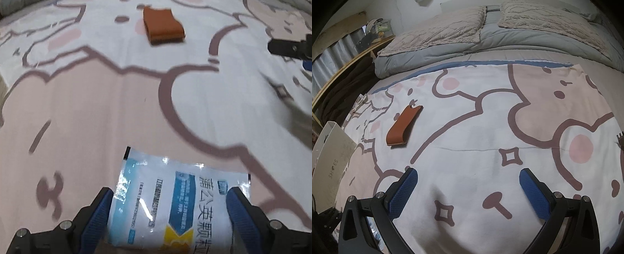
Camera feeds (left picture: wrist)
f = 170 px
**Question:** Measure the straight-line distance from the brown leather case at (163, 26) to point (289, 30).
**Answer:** Close to 13.0 inches.

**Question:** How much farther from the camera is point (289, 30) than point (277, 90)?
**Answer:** Point (289, 30) sits 4.0 inches further back.

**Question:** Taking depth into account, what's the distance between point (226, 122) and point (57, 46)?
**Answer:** Approximately 9.9 inches.

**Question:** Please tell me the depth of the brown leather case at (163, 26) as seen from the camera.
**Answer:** It's about 7.2 inches away.

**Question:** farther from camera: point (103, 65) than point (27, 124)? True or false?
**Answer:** True

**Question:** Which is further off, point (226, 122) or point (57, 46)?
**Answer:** That would be point (57, 46).

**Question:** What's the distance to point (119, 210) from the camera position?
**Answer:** Roughly 3.8 inches from the viewpoint.

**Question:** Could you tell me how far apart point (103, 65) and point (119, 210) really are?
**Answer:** Roughly 5.8 inches.

